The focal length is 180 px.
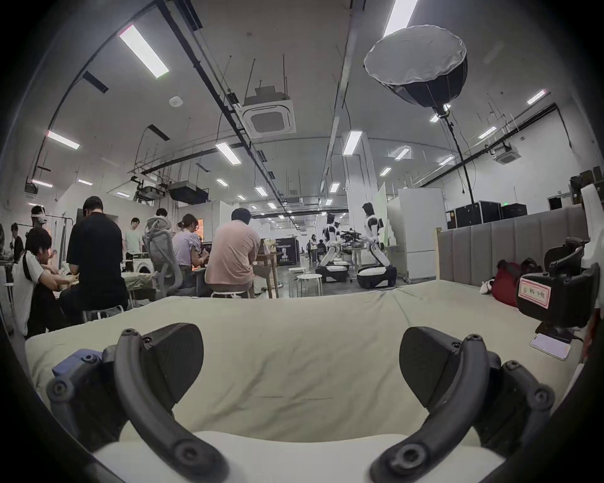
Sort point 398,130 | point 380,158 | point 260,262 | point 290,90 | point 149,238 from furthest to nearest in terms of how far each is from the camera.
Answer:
point 380,158
point 398,130
point 290,90
point 260,262
point 149,238

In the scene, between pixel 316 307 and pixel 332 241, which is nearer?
pixel 316 307

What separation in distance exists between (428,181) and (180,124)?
10.28 metres

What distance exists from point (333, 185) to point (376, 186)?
193.1 centimetres

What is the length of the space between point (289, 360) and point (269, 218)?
7.78m

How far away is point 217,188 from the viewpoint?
7.35 m

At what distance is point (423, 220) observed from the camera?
9.327 ft

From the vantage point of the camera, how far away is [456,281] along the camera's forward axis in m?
0.85

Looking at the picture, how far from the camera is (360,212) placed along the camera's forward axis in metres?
5.74

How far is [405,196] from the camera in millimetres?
2931

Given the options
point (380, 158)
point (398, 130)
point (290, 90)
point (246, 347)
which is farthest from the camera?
point (380, 158)

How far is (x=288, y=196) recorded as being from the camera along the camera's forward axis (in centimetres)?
851.7

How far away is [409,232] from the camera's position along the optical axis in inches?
114.16

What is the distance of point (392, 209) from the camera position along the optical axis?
11.472ft

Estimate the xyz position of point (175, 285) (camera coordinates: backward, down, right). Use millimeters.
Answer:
(-1378, 403, -1194)

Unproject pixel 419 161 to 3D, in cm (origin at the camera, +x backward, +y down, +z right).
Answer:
(-627.0, -352.6, 513.9)

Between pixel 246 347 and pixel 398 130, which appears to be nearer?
pixel 246 347

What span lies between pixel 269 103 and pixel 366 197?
439.6 cm

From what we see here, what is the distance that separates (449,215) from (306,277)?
4328mm

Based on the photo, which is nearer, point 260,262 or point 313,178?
point 260,262

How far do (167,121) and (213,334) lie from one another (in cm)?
660.1

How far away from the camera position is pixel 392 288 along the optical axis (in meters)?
1.02

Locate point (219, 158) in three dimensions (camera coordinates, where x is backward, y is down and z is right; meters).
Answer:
(-6.099, -3.291, -3.259)
